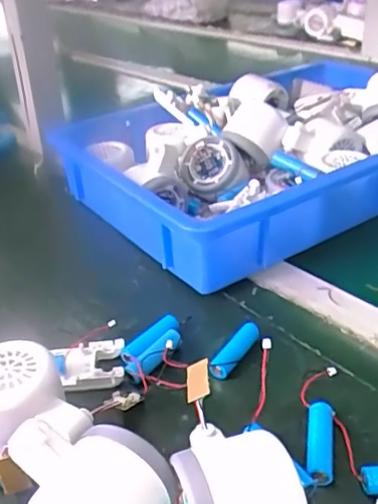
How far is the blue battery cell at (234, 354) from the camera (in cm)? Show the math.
Endpoints: (255, 324), (212, 376)
Actual size ≈ 4.8 cm
Size in pixels = √((255 − 212)² + (376 − 324)²) = 67 px
Focal length ≈ 580 px
Distance from the camera = focal length × actual size ÷ size in pixels = 580 × 4.8 ÷ 67 = 41.6 cm
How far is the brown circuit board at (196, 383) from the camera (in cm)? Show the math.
Endpoints: (197, 361), (199, 399)
Actual size ≈ 2.3 cm
Size in pixels = √((199 − 197)² + (399 − 361)²) = 38 px
Distance from the camera = focal length × actual size ÷ size in pixels = 580 × 2.3 ÷ 38 = 35.1 cm
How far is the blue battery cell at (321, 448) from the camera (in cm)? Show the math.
Endpoints: (319, 400), (319, 485)
Actual size ≈ 4.9 cm
Size in pixels = 485 − 400 = 85 px
Distance from the camera = focal length × actual size ÷ size in pixels = 580 × 4.9 ÷ 85 = 33.4 cm
